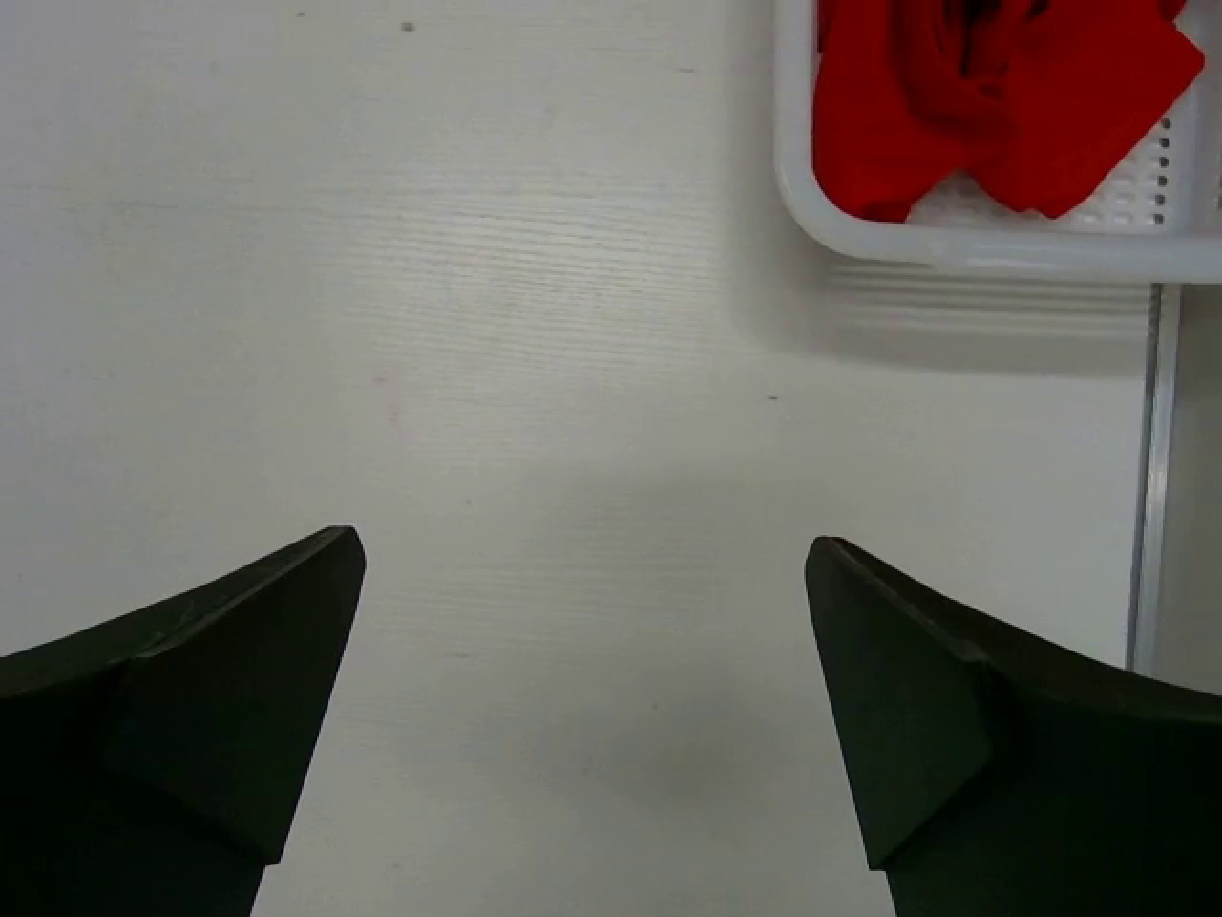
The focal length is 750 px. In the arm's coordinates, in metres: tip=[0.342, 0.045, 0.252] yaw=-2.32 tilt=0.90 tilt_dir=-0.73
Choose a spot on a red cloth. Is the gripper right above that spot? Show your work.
Red cloth: pixel (1028, 96)
Where the gripper would land: (610, 507)
Offset right in the image ≈ 0.204 m
Offset up in the image ≈ 0.203 m
Image right, in the arm's axes = (cos(yaw), sin(yaw)) = (cos(-2.32), sin(-2.32)) = (-0.681, -0.732)
Image up, in the arm's axes = (-sin(yaw), cos(yaw)) = (0.732, -0.681)
Move = offset right · image right + offset up · image up = 0.204 · (-0.681, -0.732) + 0.203 · (0.732, -0.681) = (0.010, -0.288) m
Target = tip + move = (0.342, 0.045) + (0.010, -0.288) = (0.352, -0.243) m
Distance to move = √(0.010² + (-0.288)²) = 0.288 m
Lined up (within 0.02 m)? 0.288 ≥ 0.02, so no
